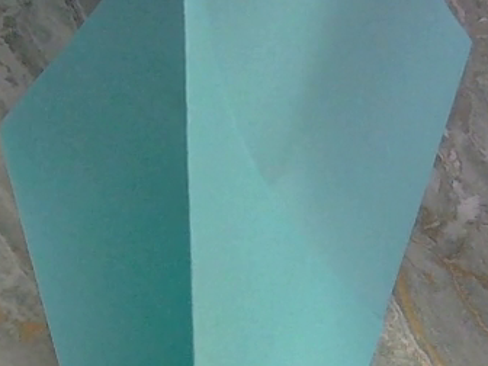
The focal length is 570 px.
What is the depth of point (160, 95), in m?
0.134
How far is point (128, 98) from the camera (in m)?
0.134
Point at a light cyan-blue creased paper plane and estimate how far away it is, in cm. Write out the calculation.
Location: (221, 154)
Edge pixels: (4, 123), (403, 249)
Size in pixels = sqrt((403 - 4)**2 + (249 - 123)**2) = 418 px
True size ~ 9.9 cm
Distance from the camera = focal length * true size / size in pixels = 570 * 9.9 / 418 = 13.5 cm
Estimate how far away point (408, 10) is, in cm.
16.9
